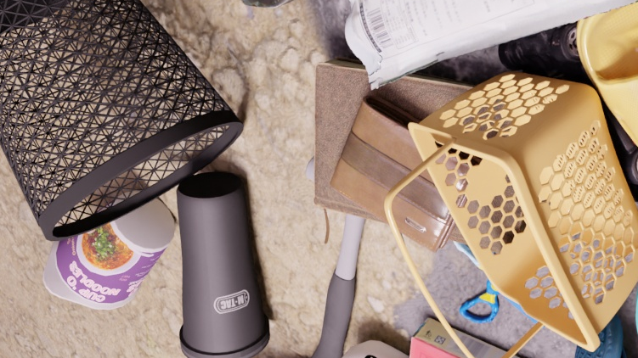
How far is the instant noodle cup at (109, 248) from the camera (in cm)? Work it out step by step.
Endpoints: (44, 283), (176, 226)
True size ≈ 17.8 cm
Apparent size = √((176 − 44)² + (283 − 226)²) = 144 px
Focal length ≈ 780 px
Depth = focal length × true size / apparent size = 780 × 17.8 / 144 = 96.4 cm
